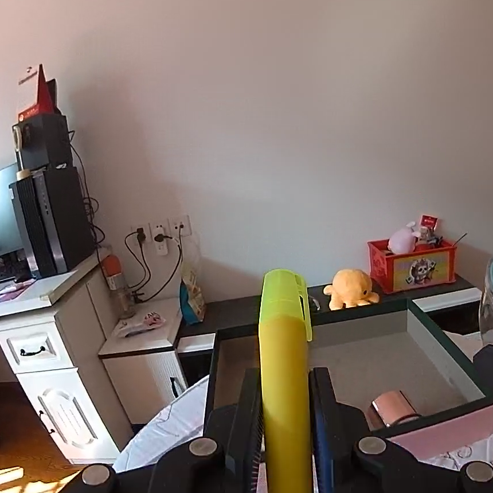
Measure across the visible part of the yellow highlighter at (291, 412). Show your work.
Actual size: about 1.3 cm
Opposite edges: (263, 413), (309, 412)
Size in pixels = sqrt((309 - 263)^2 + (413 - 412)^2) = 46 px
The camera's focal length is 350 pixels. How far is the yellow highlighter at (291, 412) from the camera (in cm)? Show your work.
Distance = focal length * actual size / size in pixels = 350 * 1.3 / 46 = 9.9 cm
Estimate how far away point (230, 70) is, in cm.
118.6
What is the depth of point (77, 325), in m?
1.014
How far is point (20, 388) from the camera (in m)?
1.597
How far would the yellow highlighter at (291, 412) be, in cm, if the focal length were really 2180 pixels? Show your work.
Distance = focal length * actual size / size in pixels = 2180 * 1.3 / 46 = 61.6 cm
